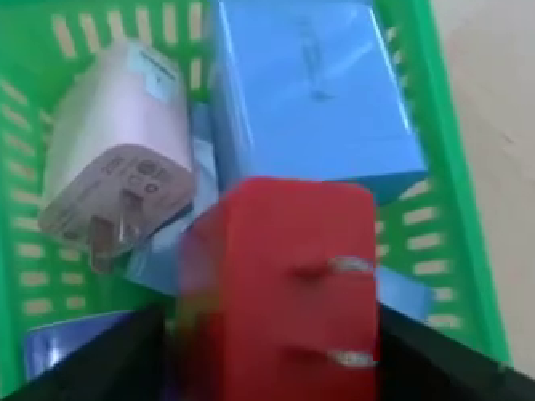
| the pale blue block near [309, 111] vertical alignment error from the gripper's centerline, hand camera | up: 1.6 inches |
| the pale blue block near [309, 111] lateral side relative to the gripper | right |
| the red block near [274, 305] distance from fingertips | 1.0 inches |
